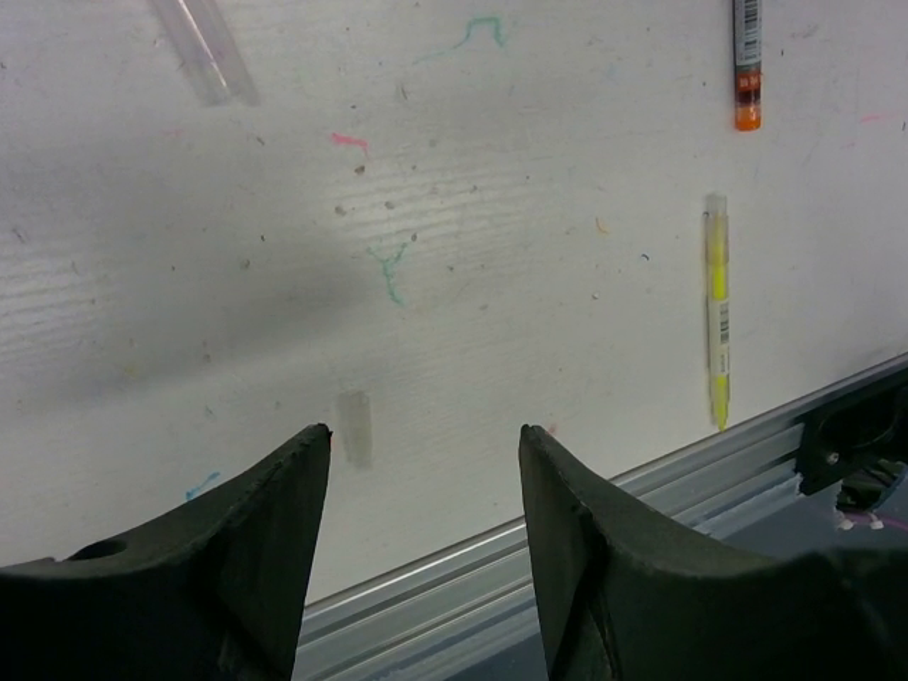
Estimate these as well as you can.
(1) Which way to the yellow pen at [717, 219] from the tool tip, left or right?
Solution: Right
(2) please estimate depth for the yellow pen
Measure in millimeters.
Solution: About 266 mm
